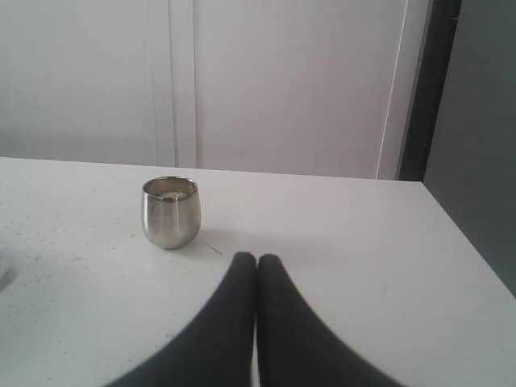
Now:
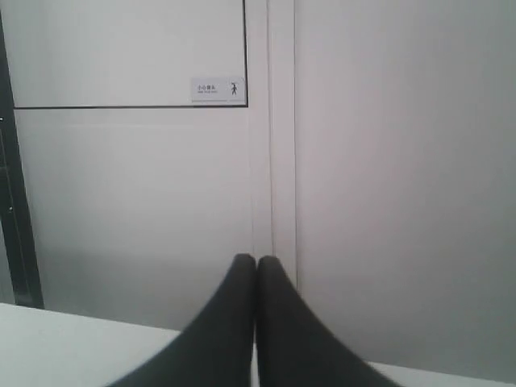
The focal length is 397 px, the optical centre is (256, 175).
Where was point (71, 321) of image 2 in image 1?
out of view
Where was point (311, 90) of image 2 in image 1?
out of view
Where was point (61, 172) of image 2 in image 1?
out of view
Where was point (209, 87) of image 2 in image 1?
out of view
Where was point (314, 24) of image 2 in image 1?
out of view
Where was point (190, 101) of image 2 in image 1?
out of view
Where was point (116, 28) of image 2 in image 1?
out of view
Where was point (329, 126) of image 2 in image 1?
out of view
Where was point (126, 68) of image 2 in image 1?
out of view
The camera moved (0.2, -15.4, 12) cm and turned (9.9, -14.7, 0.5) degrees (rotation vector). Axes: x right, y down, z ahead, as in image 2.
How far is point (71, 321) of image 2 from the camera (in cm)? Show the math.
In image 1: out of view, so can't triangulate
Depth: about 77.8 cm
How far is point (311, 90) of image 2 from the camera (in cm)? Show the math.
In image 1: out of view, so can't triangulate
Depth: about 95.8 cm
